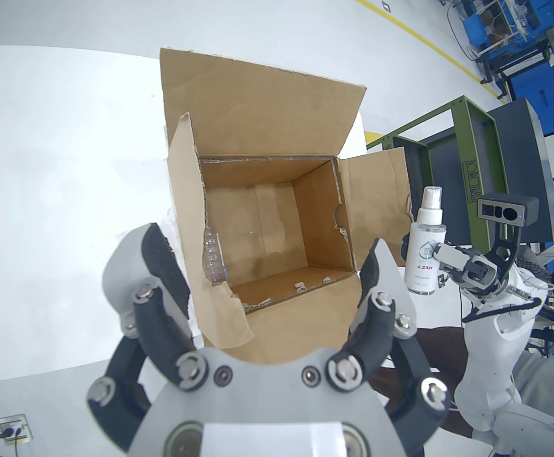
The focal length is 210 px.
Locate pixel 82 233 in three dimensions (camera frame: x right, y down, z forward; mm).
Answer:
(-330, 6, 350)

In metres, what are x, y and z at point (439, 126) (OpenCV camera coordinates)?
(1.788, -1.083, 2.040)

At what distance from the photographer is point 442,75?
2.313 meters

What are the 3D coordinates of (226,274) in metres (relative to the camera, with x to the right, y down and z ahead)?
(-0.091, 0.094, 0.441)

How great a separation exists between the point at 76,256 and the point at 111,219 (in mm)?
85

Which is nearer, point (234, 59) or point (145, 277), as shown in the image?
point (145, 277)

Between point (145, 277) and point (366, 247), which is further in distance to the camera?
point (366, 247)

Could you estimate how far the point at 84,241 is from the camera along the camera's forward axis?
351 mm

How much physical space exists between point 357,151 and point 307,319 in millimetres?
571

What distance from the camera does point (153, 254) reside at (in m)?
0.091

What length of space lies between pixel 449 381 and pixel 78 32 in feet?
6.919

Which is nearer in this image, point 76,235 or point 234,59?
point 234,59

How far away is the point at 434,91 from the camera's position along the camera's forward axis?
215.6cm

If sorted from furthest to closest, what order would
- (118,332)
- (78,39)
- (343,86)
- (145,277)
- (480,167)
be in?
1. (78,39)
2. (480,167)
3. (118,332)
4. (343,86)
5. (145,277)

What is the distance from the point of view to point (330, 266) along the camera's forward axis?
1.507ft

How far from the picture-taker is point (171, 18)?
103.1 centimetres

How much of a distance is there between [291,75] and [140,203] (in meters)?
0.342

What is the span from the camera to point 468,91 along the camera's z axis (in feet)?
8.659

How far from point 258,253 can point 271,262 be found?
4.1 centimetres

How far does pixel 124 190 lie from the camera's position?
0.383m

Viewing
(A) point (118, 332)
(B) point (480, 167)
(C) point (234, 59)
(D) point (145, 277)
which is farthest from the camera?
(B) point (480, 167)

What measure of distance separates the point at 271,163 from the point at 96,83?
38.1 cm

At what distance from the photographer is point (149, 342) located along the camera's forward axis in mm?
65
